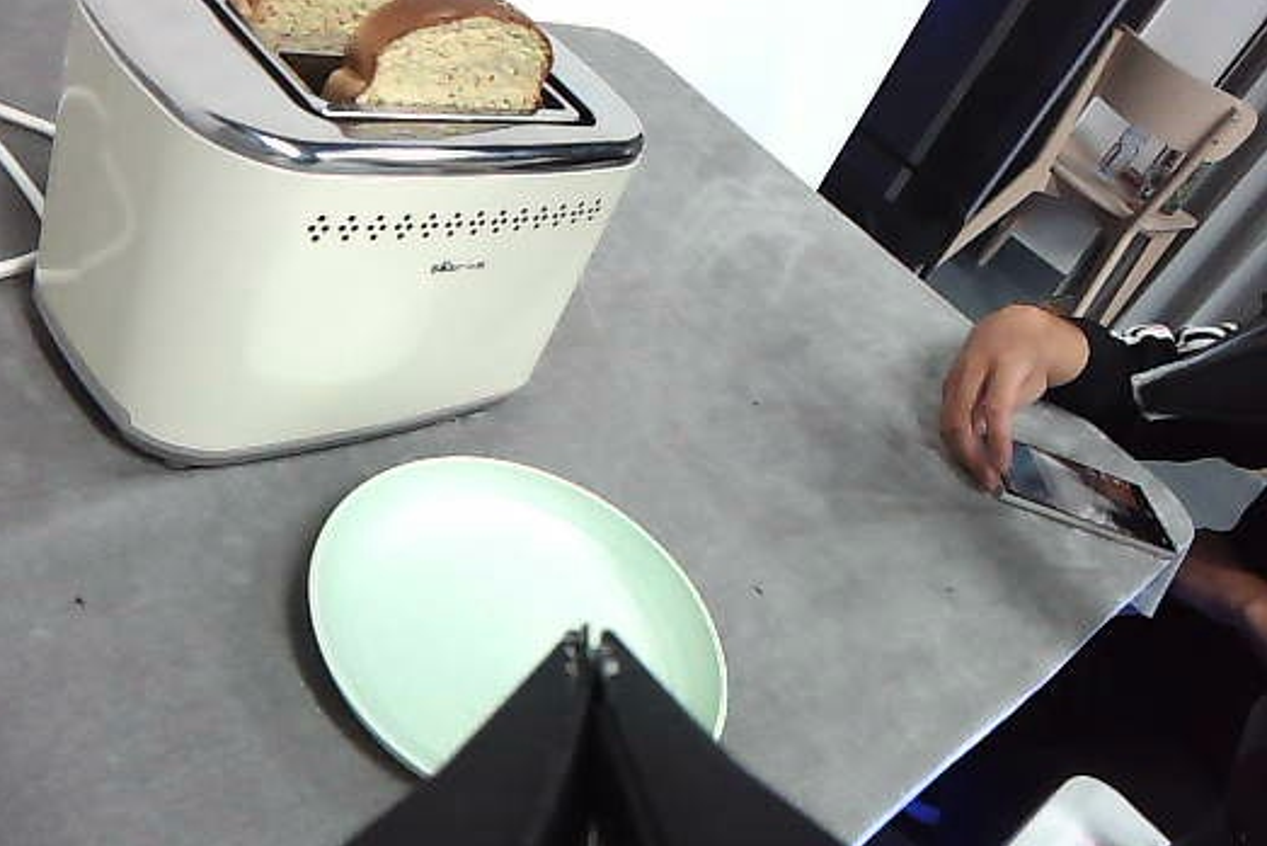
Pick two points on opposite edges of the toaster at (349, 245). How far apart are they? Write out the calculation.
Real size ≈ 24.6 cm
Opposite edges: (49, 179), (569, 294)
Apparent size = √((569 − 49)² + (294 − 179)²) = 533 px
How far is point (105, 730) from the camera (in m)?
0.40
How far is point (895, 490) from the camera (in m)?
0.76
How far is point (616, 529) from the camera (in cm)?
56.7
